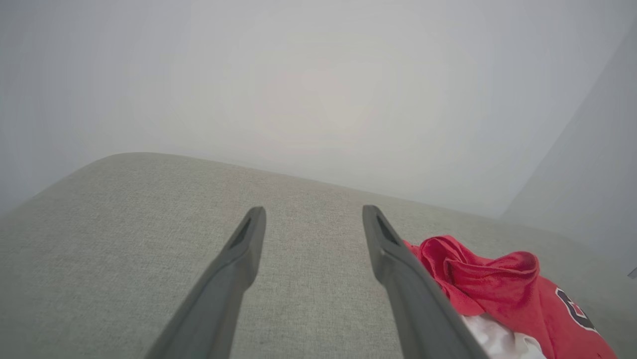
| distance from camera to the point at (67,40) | 481 mm |
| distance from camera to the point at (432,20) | 479 mm |
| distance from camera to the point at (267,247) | 276 mm |
